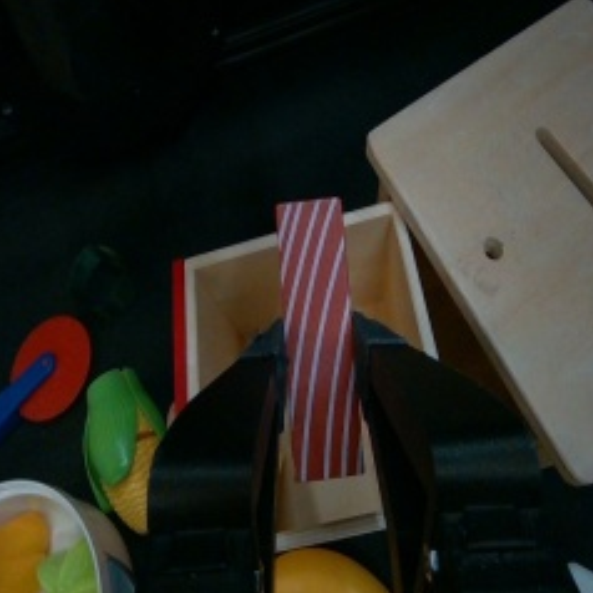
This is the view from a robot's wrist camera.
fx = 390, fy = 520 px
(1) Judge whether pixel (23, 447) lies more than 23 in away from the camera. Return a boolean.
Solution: False
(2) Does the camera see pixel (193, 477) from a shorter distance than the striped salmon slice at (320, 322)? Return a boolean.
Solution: True
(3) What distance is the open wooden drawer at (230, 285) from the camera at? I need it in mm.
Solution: 232 mm
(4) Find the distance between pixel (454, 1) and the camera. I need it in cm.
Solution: 40.6 cm
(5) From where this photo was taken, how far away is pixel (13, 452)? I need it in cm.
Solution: 27.5 cm
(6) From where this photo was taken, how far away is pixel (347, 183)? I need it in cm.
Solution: 32.9 cm
